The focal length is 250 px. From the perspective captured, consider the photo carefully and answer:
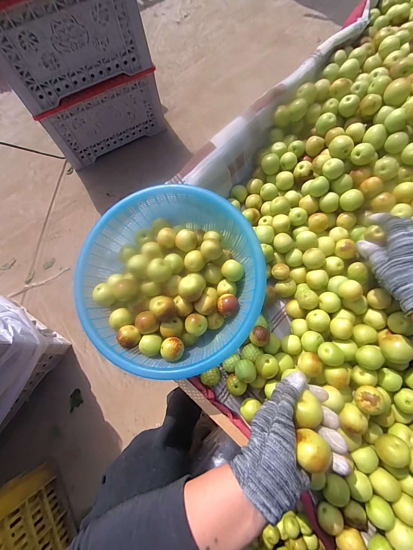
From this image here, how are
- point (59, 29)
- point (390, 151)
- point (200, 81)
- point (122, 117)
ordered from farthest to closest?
point (200, 81) > point (122, 117) > point (59, 29) > point (390, 151)

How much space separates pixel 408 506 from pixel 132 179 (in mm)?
1077

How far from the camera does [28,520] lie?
0.541 meters

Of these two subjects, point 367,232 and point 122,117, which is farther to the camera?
point 122,117

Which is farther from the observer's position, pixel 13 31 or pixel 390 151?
pixel 13 31

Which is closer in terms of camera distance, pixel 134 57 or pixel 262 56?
pixel 134 57

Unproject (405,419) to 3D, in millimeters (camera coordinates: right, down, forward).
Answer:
(288, 210, 357)

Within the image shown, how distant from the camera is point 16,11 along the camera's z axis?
0.560 m

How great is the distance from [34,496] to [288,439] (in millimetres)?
690

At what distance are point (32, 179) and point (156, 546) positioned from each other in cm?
110.1

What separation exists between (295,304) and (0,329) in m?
0.617

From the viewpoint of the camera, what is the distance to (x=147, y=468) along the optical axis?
11.59 inches

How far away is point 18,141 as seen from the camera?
94.2 cm

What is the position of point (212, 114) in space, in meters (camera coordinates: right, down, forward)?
(0.024, -0.680, 1.047)

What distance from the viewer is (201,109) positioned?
104.7 cm

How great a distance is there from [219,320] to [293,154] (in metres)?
0.334

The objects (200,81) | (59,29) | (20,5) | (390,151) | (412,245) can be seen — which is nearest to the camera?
(412,245)

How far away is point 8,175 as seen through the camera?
2.966ft

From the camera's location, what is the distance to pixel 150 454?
1.027 ft

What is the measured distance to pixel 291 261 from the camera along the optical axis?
1.394 feet

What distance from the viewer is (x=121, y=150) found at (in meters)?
0.971

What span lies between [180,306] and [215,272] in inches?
3.22

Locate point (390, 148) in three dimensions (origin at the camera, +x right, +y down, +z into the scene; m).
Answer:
(0.299, -0.206, 0.402)
